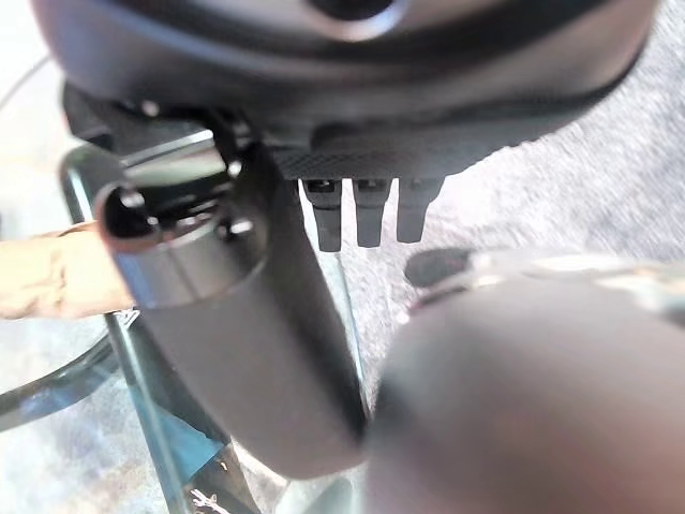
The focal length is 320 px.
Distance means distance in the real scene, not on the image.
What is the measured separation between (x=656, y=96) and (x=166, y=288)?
0.775 metres

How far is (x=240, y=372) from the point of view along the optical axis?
7.4cm

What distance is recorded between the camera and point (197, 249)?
0.190ft

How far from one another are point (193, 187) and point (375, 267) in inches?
23.23

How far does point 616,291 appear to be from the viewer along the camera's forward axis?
0.158 meters

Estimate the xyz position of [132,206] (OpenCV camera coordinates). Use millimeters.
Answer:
(-41, -10, 63)

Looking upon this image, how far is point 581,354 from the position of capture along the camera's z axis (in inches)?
4.96

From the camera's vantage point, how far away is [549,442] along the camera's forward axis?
4.01 inches

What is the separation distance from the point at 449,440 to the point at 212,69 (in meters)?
0.127

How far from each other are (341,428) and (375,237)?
7.8 centimetres

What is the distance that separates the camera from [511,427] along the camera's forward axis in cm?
11.0

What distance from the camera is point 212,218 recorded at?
0.193ft

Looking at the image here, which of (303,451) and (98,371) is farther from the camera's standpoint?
(98,371)

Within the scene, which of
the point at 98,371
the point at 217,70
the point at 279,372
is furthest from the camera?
the point at 98,371

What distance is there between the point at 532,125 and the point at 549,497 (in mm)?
102

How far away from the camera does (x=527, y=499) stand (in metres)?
0.093

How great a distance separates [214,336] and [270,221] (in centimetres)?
2.7

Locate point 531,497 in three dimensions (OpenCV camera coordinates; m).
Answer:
(0.055, 0.071, 0.093)

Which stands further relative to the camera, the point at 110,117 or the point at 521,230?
the point at 521,230

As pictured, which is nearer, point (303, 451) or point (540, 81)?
point (540, 81)

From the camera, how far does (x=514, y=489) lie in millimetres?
96

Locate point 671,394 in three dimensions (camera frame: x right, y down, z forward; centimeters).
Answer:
(10.4, 4.3, 10.0)

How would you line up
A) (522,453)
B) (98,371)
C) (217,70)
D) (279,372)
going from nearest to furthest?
(217,70) → (279,372) → (522,453) → (98,371)
